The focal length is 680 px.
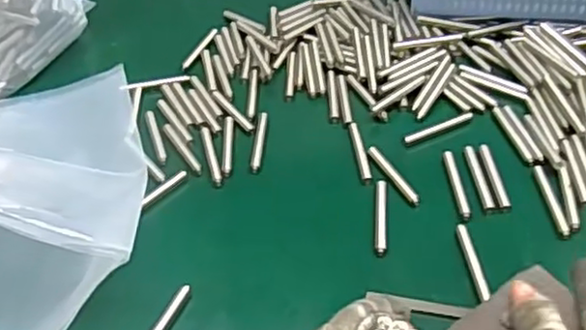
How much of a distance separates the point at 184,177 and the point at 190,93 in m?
0.095

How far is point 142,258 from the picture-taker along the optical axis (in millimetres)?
450

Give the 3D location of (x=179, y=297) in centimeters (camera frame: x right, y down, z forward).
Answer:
(-6.9, 7.9, 42.6)

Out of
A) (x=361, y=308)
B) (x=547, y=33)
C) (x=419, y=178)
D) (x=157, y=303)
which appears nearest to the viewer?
(x=361, y=308)

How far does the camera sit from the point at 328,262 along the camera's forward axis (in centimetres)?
43.8

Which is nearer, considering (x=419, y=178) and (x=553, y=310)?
(x=553, y=310)

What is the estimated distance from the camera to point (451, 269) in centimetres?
42.2

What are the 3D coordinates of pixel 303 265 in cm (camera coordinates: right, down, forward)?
(0.7, 6.2, 43.9)

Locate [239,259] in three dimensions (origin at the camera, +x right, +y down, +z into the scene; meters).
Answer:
(-0.034, 0.060, 0.447)

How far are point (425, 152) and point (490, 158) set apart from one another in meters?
0.046

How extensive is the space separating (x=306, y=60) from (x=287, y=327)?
0.249 metres

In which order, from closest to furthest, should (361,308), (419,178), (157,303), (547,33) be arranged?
(361,308) → (157,303) → (419,178) → (547,33)

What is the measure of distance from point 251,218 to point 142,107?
0.500 feet

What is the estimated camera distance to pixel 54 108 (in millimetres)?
577

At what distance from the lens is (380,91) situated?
535 millimetres

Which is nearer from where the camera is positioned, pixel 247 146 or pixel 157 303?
pixel 157 303

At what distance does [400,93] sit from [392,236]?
13.8 cm

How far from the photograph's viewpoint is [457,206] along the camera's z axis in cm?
45.5

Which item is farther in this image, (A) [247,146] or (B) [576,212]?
(A) [247,146]

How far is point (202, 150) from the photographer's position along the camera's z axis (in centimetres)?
51.5

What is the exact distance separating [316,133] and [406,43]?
127 millimetres

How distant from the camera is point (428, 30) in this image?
0.585 meters

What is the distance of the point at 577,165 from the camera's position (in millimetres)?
469
